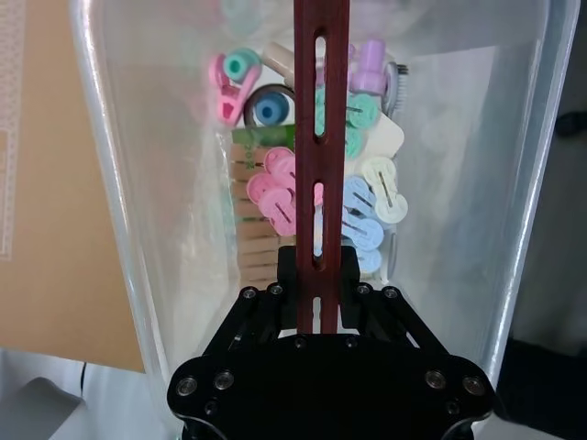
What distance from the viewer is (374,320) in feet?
0.47

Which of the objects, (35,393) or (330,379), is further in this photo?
(35,393)

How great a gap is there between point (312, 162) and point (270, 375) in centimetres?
8.1

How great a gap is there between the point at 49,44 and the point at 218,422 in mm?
497

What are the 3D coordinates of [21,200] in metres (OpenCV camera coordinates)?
(-0.350, -0.026, 0.461)

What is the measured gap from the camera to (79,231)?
47.2 cm

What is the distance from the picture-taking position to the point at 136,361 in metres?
0.51

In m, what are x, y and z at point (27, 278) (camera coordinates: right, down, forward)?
(-0.360, 0.078, 0.484)

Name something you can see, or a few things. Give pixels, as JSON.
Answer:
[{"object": "clips", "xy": [274, 197]}]

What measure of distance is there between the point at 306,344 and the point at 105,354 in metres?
0.50

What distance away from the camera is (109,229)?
0.47 metres

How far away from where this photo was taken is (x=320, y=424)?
96mm

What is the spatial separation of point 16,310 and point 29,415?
146mm

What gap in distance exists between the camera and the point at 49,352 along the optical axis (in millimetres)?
509

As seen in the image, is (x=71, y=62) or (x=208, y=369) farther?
(x=71, y=62)

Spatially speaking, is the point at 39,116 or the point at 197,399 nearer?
the point at 197,399

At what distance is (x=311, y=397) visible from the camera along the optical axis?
0.10 m

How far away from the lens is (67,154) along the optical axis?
17.73 inches
